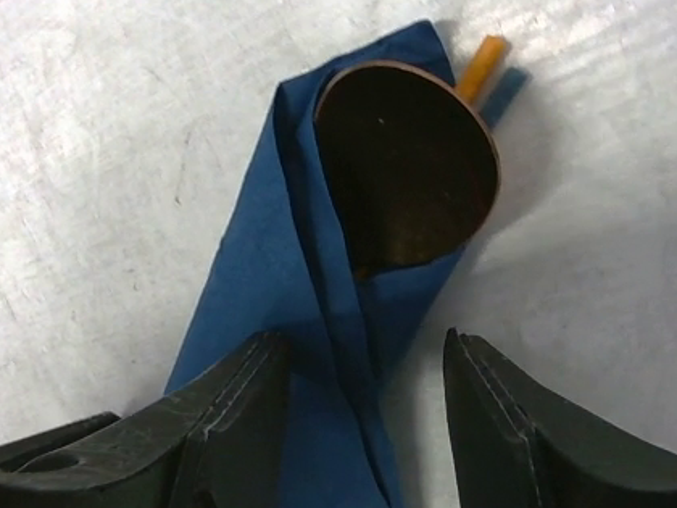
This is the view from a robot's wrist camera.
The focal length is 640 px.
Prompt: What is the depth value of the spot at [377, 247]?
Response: approx. 13.7 centimetres

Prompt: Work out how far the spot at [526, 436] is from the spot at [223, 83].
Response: approx. 11.8 centimetres

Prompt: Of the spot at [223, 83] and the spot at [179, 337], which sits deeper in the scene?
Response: the spot at [179, 337]

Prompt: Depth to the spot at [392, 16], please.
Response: approx. 13.7 centimetres

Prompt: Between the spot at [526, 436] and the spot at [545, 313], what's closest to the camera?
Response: the spot at [526, 436]

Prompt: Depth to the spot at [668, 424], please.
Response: approx. 13.1 centimetres

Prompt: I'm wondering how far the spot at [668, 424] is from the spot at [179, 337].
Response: approx. 13.7 centimetres

